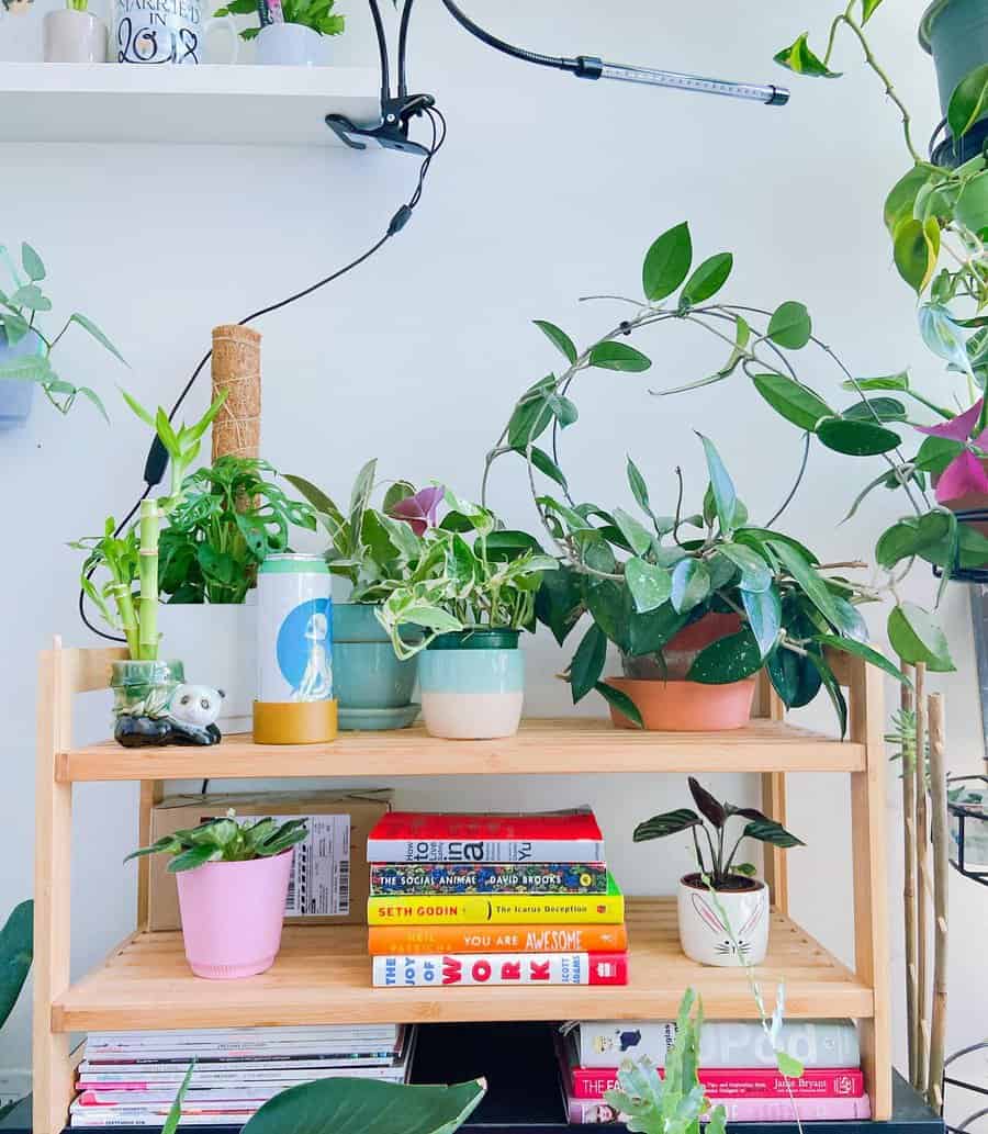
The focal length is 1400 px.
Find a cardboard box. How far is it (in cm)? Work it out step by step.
Position in the image: (313, 859)
Opposite edges: (149, 859), (366, 850)
Size in the image = sqrt((366 - 149)^2 + (859 - 850)^2) = 217 px
Physical size: about 19.7 cm
Depth = focal length * physical size / size in the image = 1400 * 19.7 / 217 = 127.1 cm
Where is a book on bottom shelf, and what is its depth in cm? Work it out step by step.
Position in the image: (498, 968)
Opposite edges: (373, 970), (625, 966)
Size in the image = sqrt((625 - 373)^2 + (970 - 966)^2) = 252 px
Physical size: about 20.1 cm
Depth = focal length * physical size / size in the image = 1400 * 20.1 / 252 = 111.7 cm
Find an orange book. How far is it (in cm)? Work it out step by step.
Position in the image: (497, 940)
Opposite edges: (368, 940), (626, 938)
Size in the image = sqrt((626 - 368)^2 + (940 - 938)^2) = 258 px
Physical size: about 20.8 cm
Depth = focal length * physical size / size in the image = 1400 * 20.8 / 258 = 112.9 cm
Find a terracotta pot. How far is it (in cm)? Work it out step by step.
Position in the image: (685, 705)
Opposite edges: (612, 706), (750, 707)
Size in the image = sqrt((750 - 612)^2 + (707 - 706)^2) = 138 px
Physical size: about 11.8 cm
Depth = focal length * physical size / size in the image = 1400 * 11.8 / 138 = 119.7 cm
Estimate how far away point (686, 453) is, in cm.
145.3
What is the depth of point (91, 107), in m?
1.390
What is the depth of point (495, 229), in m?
1.470
